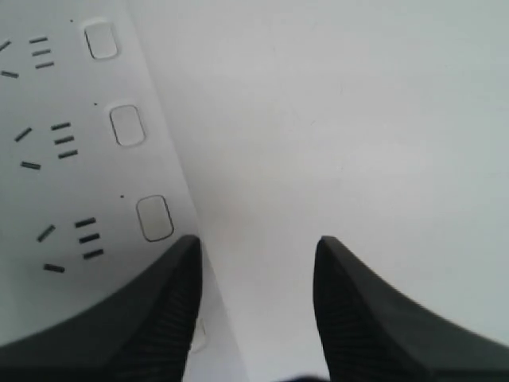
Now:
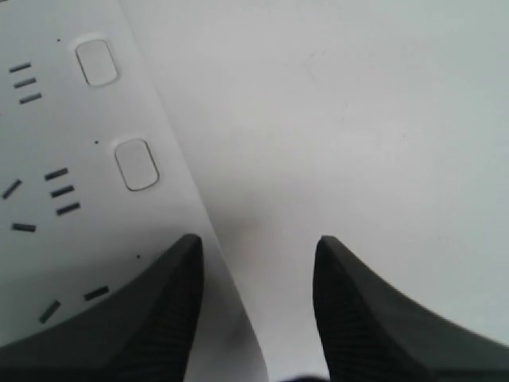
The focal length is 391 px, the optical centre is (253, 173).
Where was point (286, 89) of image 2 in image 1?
[287, 155]
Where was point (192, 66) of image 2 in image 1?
[205, 130]
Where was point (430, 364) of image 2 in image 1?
on the gripper
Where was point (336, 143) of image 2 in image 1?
[328, 207]
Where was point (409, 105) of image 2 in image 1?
[395, 176]
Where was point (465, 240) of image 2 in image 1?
[437, 303]
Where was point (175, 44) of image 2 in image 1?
[192, 109]
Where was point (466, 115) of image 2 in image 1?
[445, 189]
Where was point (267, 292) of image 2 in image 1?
[257, 340]
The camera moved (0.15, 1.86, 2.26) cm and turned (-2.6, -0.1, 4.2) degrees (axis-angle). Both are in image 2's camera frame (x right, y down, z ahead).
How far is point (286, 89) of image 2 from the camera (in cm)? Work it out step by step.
Match in image 1: (287, 155)
Lens distortion: small
Without the rotation = (287, 155) rotated by (2.6, 0.1, -4.2) degrees = (286, 135)
Disparity in y = 135 - 89 = 46 px
Pixels from centre = 135 - 173 = -38 px
Depth = (focal length * move down - pixels from centre * move ahead) / disparity = (391 * 1.86 - (-38) * 2.26) / 46 = (727.26 - (-85.88)) / 46 = 813.14 / 46 = 17.7 cm
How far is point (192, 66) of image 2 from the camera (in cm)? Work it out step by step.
Match in image 1: (205, 130)
Lens distortion: small
Without the rotation = (205, 130) rotated by (2.6, 0.1, -4.2) degrees = (202, 116)
Disparity in y = 116 - 66 = 50 px
Pixels from centre = 116 - 173 = -57 px
Depth = (focal length * move down - pixels from centre * move ahead) / disparity = (391 * 1.86 - (-57) * 2.26) / 50 = (727.26 - (-128.82)) / 50 = 856.08 / 50 = 17.1 cm
